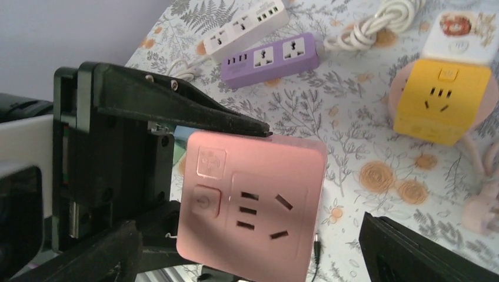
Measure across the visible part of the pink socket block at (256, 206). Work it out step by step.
Physical span ~ 5.8 cm
Edge pixels: (182, 197), (317, 214)
Span in pixels = sqrt((317 - 182)**2 + (214 - 197)**2) = 136 px
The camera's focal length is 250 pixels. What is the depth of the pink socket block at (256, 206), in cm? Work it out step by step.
Depth = focal length * physical span / span in pixels = 250 * 5.8 / 136 = 10.7 cm
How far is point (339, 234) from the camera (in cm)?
30.4
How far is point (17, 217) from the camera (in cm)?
9.5
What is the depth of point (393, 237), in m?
0.076
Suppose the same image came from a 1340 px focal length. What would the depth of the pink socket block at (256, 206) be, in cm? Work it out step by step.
Depth = focal length * physical span / span in pixels = 1340 * 5.8 / 136 = 57.1 cm
